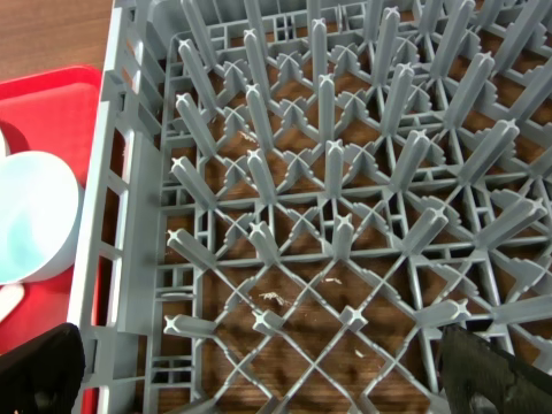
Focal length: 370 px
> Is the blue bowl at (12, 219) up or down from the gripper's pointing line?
Down.
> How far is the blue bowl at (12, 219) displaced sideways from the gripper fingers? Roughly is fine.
24 cm to the left.
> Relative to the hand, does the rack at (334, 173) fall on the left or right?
Right.
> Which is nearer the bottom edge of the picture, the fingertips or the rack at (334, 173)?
The fingertips.
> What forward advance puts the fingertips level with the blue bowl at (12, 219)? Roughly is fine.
About 24 cm.
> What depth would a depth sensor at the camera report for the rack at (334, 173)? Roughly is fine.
About 27 cm.
